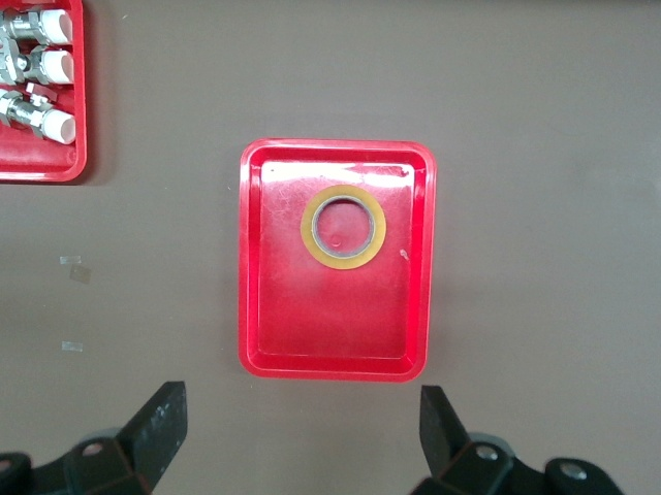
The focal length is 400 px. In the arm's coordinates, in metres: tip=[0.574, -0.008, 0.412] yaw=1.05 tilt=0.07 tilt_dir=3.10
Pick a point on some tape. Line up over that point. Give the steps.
Tape: at (336, 260)
Going straight down, the gripper lands at: (332, 274)
Gap right in the picture ≈ 0.007 m
Gap up in the picture ≈ 0.025 m
Picture right, in the arm's axes = (cos(yaw), sin(yaw)) = (cos(1.05), sin(1.05)) = (0.498, 0.867)
Picture up, in the arm's axes = (-sin(yaw), cos(yaw)) = (-0.867, 0.498)
Move = gap right * picture right + gap up * picture up = 0.007 * (0.498, 0.867) + 0.025 * (-0.867, 0.498) = (-0.018, 0.019) m
New position = tip + move = (0.574, -0.008) + (-0.018, 0.019) = (0.556, 0.011) m
Length of the move = sqrt((-0.018)^2 + 0.019^2) = 0.026 m
Lined up before moving (within 0.02 m)? 0.026 >= 0.02, so no
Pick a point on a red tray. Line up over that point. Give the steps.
Red tray: at (341, 315)
Going straight down, the gripper lands at: (332, 274)
Gap right in the picture ≈ 0.012 m
Gap up in the picture ≈ -0.060 m
Picture right, in the arm's axes = (cos(yaw), sin(yaw)) = (cos(1.05), sin(1.05)) = (0.498, 0.867)
Picture up, in the arm's axes = (-sin(yaw), cos(yaw)) = (-0.867, 0.498)
Move = gap right * picture right + gap up * picture up = 0.012 * (0.498, 0.867) + (-0.060) * (-0.867, 0.498) = (0.058, -0.019) m
New position = tip + move = (0.574, -0.008) + (0.058, -0.019) = (0.632, -0.027) m
Length of the move = sqrt(0.058^2 + (-0.019)^2) = 0.061 m
Lined up before moving (within 0.02 m)? 0.061 >= 0.02, so no
